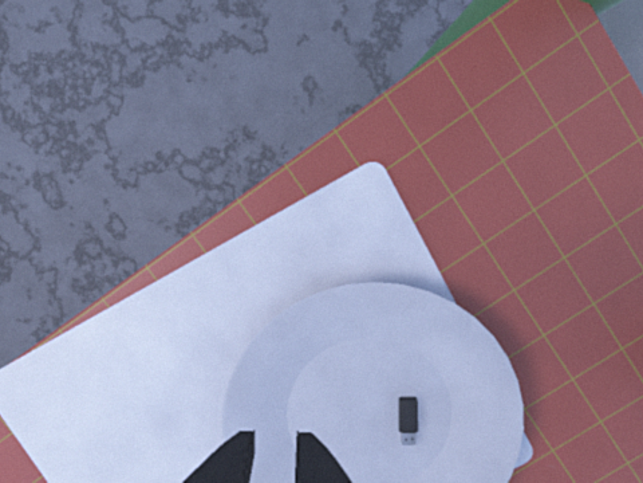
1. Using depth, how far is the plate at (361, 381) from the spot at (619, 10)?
56.1 centimeters
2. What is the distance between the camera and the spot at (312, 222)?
36.5 centimeters
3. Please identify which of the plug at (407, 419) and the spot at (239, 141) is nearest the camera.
the plug at (407, 419)
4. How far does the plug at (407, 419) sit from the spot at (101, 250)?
111.6 centimeters
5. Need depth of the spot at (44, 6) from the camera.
113.8 centimeters
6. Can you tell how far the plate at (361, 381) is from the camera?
38.2 centimeters
